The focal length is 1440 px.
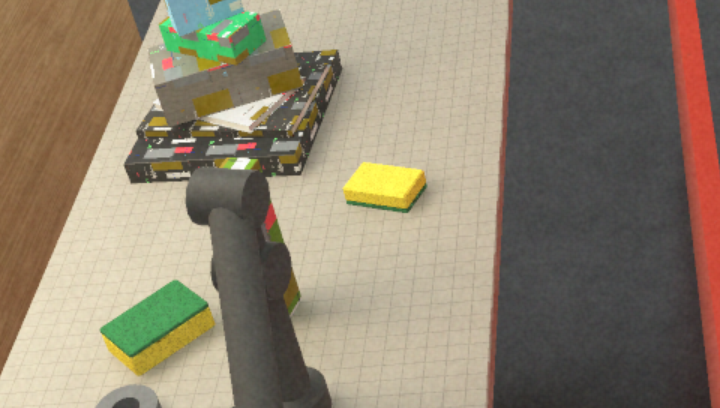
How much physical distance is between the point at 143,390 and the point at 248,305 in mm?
331

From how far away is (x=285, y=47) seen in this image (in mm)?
1844

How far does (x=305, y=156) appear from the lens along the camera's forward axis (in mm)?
1841

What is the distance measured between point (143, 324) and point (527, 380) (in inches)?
37.68

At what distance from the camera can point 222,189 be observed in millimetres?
1290

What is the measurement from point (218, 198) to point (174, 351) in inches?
14.00

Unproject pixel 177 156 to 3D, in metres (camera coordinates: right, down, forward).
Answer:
(-0.237, -0.062, 1.859)

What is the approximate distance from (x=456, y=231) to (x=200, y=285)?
307mm

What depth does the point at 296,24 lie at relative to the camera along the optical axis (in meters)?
2.142

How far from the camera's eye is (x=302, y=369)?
143.4 centimetres

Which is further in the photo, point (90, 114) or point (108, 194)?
point (90, 114)

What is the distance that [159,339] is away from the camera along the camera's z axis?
5.170 ft

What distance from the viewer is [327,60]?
197.1cm

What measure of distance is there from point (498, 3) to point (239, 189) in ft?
2.880

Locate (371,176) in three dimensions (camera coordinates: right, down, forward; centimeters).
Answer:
(1.4, -3.4, 174.3)

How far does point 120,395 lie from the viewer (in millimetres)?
1530

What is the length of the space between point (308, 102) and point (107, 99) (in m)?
0.876

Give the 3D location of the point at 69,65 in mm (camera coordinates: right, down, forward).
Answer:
(-510, -244, 2505)

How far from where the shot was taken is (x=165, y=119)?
1.867 metres
